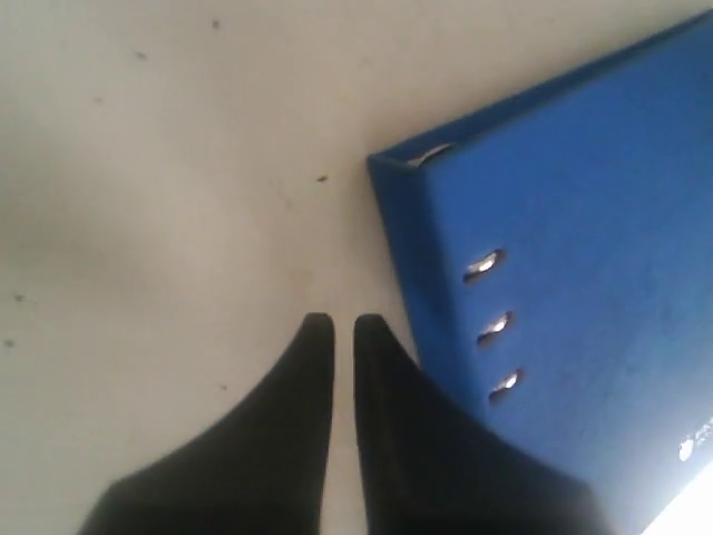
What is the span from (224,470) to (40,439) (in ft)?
0.249

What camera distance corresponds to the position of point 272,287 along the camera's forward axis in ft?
0.437

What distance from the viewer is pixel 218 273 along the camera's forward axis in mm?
126

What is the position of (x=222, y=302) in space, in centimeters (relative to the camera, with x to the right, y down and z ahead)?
(-3.1, 1.4, 12.8)

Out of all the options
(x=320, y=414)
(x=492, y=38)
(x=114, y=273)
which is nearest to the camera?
(x=320, y=414)

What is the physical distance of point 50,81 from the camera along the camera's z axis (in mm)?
102

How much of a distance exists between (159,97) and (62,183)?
2.5 centimetres

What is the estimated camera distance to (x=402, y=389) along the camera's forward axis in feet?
0.288

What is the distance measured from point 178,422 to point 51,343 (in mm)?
34

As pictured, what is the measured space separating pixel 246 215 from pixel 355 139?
0.033 m

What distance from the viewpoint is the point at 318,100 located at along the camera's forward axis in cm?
12.9

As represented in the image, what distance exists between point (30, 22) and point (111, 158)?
2.7 cm

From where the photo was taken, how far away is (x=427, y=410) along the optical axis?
0.081m

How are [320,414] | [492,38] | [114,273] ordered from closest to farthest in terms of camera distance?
[320,414]
[114,273]
[492,38]

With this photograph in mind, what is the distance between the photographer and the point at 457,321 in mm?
143

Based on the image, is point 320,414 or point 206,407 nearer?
point 320,414

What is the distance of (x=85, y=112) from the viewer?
10.6 centimetres

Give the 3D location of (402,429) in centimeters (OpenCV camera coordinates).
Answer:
(0.7, 2.5, 7.5)

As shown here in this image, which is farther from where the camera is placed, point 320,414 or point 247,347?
point 247,347

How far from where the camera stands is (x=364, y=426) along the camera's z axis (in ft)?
0.324

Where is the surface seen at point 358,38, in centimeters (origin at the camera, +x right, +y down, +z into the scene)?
(0.1, -4.9, 13.1)

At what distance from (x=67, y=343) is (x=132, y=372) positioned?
15 millimetres
